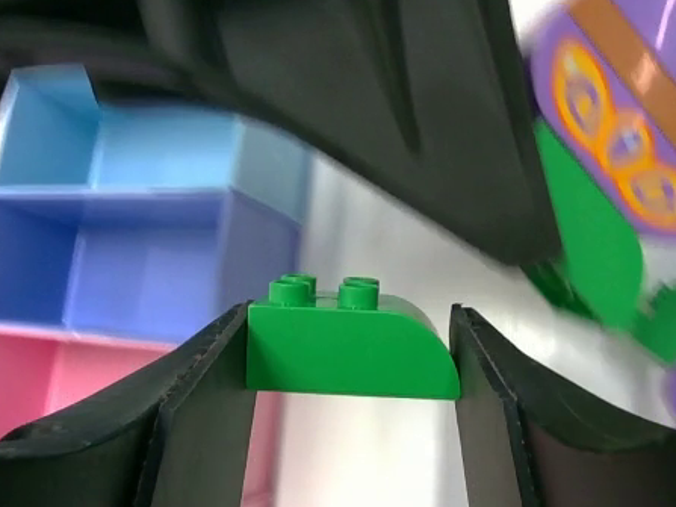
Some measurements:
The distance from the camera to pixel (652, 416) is 259 millimeters.
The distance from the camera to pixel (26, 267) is 373 millimeters.
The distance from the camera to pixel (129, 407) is 87 millimeters.
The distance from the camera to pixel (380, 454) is 305 millimeters.
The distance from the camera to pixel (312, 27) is 115 millimeters.
